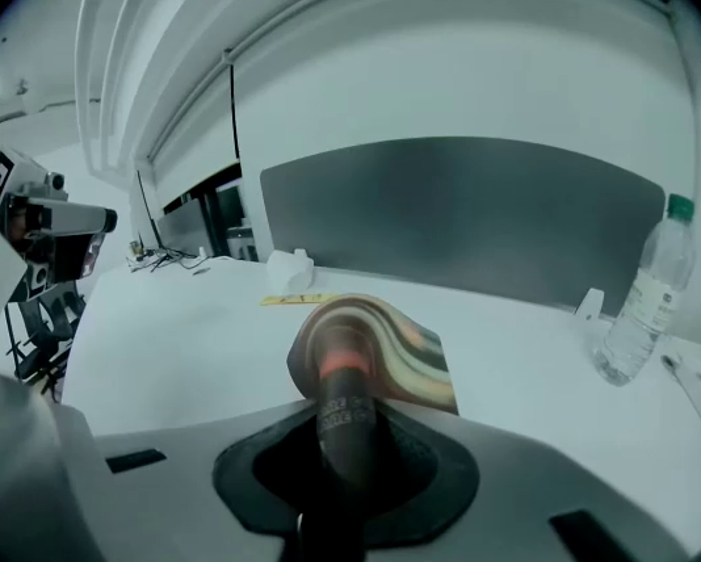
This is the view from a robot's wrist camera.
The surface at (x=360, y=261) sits 41.8 cm from the camera.
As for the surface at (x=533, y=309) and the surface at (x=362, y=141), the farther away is the surface at (x=362, y=141).
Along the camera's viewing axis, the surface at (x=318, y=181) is 37.8 cm out.
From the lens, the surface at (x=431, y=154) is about 27.0 cm away.
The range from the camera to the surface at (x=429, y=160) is 27.5 cm.
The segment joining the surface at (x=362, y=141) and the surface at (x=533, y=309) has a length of 61.6 cm.
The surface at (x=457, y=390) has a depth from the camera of 16.2 cm.
